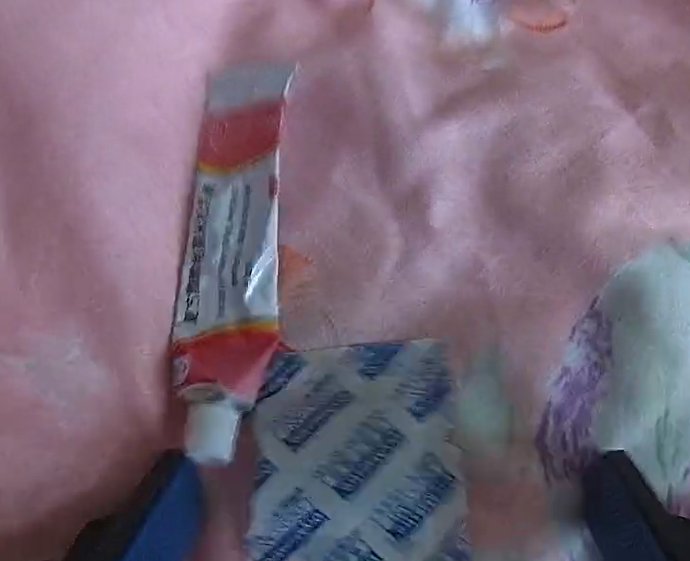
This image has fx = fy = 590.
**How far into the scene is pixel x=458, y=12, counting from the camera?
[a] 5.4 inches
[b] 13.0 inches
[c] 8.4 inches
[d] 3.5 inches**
a

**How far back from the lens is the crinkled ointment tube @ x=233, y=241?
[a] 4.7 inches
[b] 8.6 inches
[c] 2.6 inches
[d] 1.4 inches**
a

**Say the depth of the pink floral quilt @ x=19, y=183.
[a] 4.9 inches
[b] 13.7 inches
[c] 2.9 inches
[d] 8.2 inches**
a

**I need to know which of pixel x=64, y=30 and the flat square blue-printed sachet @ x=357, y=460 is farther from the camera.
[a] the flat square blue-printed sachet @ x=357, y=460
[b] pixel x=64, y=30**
b

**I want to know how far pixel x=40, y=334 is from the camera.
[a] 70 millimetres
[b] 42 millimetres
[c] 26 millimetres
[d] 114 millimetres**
d

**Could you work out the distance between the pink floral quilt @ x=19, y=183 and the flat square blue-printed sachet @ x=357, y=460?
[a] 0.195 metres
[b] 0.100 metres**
b

